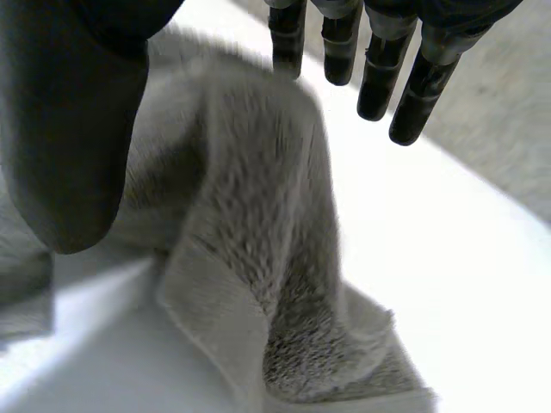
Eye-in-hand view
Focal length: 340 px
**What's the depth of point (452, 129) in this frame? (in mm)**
563 millimetres

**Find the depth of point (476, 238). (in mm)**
471 millimetres

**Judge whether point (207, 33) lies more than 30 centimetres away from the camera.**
yes

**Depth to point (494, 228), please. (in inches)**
19.7 inches

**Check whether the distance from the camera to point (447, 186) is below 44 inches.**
yes

